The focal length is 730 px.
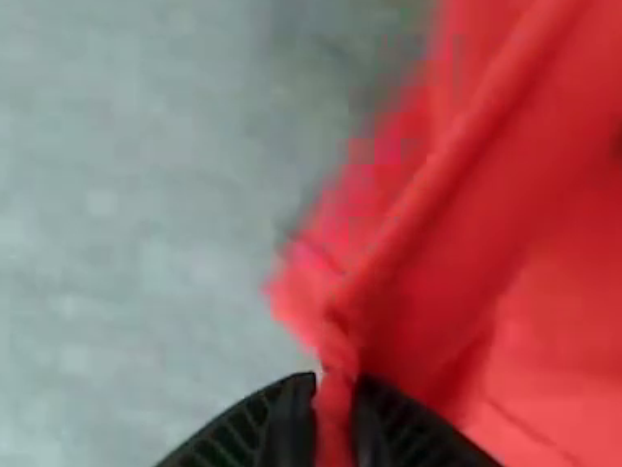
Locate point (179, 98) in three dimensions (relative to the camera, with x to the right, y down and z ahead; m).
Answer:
(-0.036, -0.037, 0.209)

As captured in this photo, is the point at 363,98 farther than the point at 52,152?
No

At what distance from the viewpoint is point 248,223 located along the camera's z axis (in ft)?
0.681

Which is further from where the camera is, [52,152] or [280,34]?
[52,152]

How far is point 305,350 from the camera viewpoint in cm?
20.7

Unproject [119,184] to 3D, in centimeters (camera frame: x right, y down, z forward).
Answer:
(-5.5, -1.4, 21.9)

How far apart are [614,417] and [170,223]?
0.131 m

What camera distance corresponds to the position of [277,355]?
0.210m

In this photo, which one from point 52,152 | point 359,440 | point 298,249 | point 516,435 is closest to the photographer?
point 359,440

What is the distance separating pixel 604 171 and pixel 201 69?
0.110m

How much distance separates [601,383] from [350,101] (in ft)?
0.312

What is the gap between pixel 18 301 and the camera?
236mm

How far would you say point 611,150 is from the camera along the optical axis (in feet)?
0.533

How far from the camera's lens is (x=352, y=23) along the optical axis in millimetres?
190

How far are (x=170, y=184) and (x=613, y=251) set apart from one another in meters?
0.121

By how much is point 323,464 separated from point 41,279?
0.462 ft

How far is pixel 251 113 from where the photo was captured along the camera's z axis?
0.202 m

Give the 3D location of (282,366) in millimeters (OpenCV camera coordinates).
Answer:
(-8, 38, 211)

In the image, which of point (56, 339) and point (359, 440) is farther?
point (56, 339)

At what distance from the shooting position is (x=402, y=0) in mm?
185

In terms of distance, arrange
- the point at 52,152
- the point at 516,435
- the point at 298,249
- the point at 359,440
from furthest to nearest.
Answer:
the point at 52,152, the point at 298,249, the point at 516,435, the point at 359,440

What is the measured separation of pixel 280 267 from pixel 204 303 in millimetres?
27

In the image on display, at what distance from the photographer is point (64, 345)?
233 millimetres
